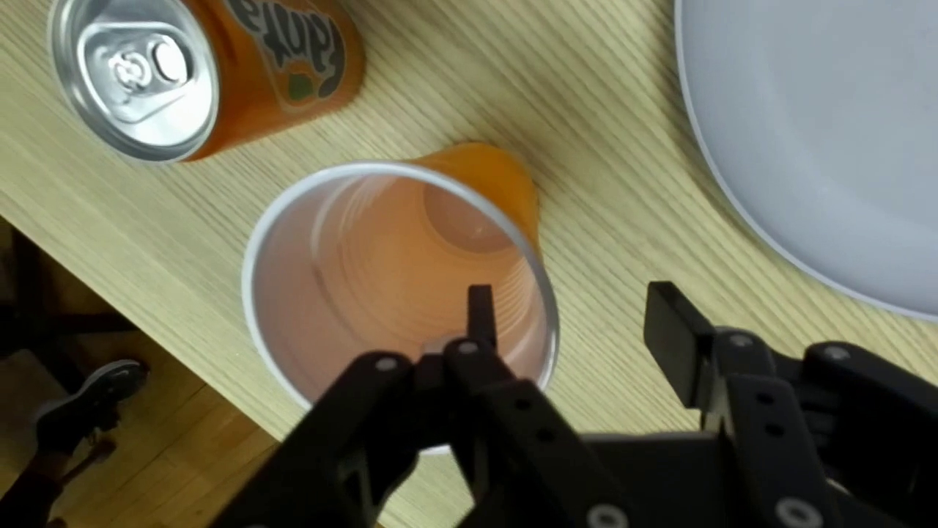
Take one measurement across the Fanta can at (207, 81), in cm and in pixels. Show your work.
Physical size ≈ 11.1 cm
Opposite edges: (59, 81), (362, 81)
Apparent size = 362 - 59 = 303 px
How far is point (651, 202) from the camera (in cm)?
24.0
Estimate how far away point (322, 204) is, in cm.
15.9
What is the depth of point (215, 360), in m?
0.333
